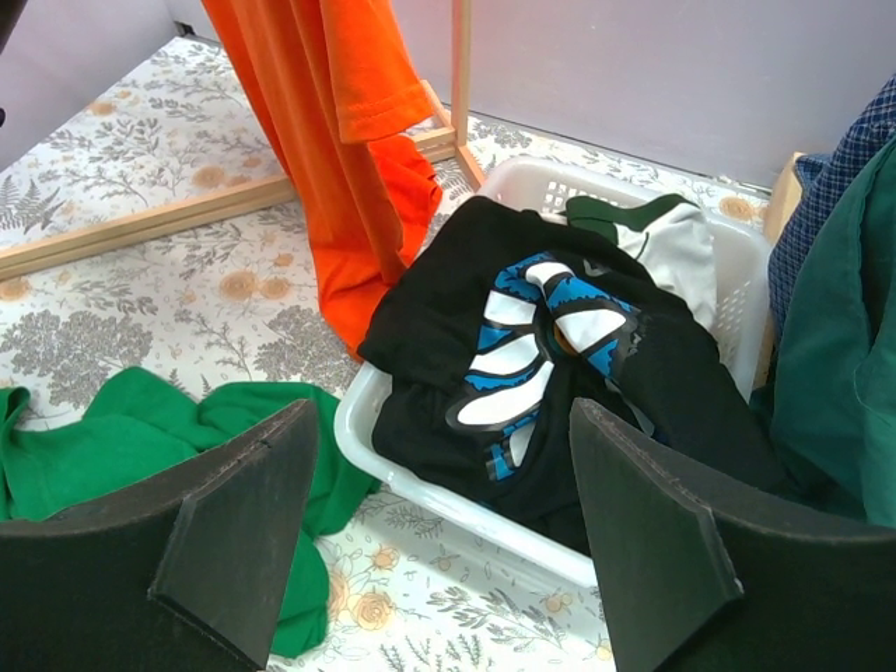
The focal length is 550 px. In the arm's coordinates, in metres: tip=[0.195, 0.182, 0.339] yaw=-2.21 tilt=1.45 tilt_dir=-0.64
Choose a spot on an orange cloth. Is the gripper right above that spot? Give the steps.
Orange cloth: at (340, 94)
Where the gripper would land: (452, 598)
Error right in the picture: about -0.056 m
Error up in the picture: about 0.199 m
Picture right, in the arm's axes = (cos(yaw), sin(yaw)) = (cos(-2.21), sin(-2.21)) = (-0.597, -0.803)
Picture up, in the arm's axes = (-sin(yaw), cos(yaw)) = (0.803, -0.597)
Move = error right * picture right + error up * picture up = -0.056 * (-0.597, -0.803) + 0.199 * (0.803, -0.597) = (0.193, -0.074) m
Goal = tip + move = (0.195, 0.182) + (0.193, -0.074) = (0.388, 0.108) m
Distance to move = sqrt(0.193^2 + (-0.074)^2) = 0.207 m
Lined up (within 0.02 m)? 0.207 >= 0.02, so no
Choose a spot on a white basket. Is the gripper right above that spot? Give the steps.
White basket: at (524, 182)
Where the gripper would land: (452, 598)
Error right in the picture: about 0.073 m
Error up in the picture: about 0.359 m
Picture right, in the arm's axes = (cos(yaw), sin(yaw)) = (cos(-2.21), sin(-2.21)) = (-0.597, -0.803)
Picture up, in the arm's axes = (-sin(yaw), cos(yaw)) = (0.803, -0.597)
Move = error right * picture right + error up * picture up = 0.073 * (-0.597, -0.803) + 0.359 * (0.803, -0.597) = (0.245, -0.273) m
Goal = tip + move = (0.195, 0.182) + (0.245, -0.273) = (0.440, -0.091) m
Distance to move = sqrt(0.245^2 + (-0.273)^2) = 0.367 m
Lined up (within 0.02 m)? 0.367 >= 0.02, so no
